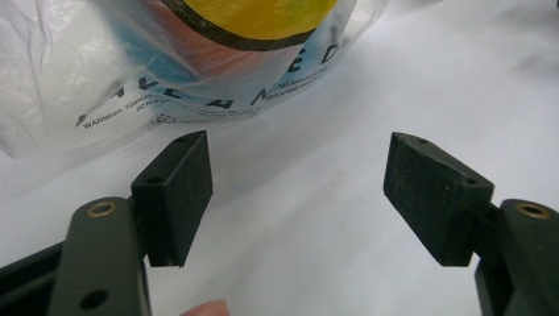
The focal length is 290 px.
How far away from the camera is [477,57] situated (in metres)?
0.246

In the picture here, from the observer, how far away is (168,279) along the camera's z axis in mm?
137

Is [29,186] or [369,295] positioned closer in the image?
[369,295]

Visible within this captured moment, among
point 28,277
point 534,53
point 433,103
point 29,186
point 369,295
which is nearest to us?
point 28,277

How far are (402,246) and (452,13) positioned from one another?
262 millimetres

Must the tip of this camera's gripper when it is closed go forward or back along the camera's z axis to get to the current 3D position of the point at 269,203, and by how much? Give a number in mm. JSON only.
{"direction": "forward", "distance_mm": 54}

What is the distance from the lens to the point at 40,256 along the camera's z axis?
6.4 cm

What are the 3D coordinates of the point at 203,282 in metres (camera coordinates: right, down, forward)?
(-0.036, 0.059, 0.136)

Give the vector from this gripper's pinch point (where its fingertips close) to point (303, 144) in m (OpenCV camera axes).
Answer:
(0.011, -0.004, 0.078)

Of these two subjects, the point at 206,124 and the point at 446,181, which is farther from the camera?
the point at 206,124

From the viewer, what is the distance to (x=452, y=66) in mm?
238

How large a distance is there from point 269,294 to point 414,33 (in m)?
0.258

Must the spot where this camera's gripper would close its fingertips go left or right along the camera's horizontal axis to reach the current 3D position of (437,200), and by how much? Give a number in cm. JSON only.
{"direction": "right", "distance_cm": 4.1}

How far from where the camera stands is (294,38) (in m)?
0.140

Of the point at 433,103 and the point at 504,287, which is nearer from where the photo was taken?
the point at 504,287

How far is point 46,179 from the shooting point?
0.540 ft

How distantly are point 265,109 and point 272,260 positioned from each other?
0.335 feet

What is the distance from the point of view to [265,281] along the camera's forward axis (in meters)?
0.138

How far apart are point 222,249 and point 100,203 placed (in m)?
0.082

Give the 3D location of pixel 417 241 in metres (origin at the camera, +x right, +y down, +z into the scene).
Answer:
(0.073, 0.044, 0.151)

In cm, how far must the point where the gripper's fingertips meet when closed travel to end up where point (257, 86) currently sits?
6.3

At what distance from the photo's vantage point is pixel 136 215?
75 millimetres

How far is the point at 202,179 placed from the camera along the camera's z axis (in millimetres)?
103

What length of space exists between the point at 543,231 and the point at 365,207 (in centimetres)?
10.2

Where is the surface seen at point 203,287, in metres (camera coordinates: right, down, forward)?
(-0.036, 0.061, 0.135)

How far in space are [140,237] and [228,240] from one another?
7.9 centimetres

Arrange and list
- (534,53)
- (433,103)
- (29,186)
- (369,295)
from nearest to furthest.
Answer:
(369,295) < (29,186) < (433,103) < (534,53)
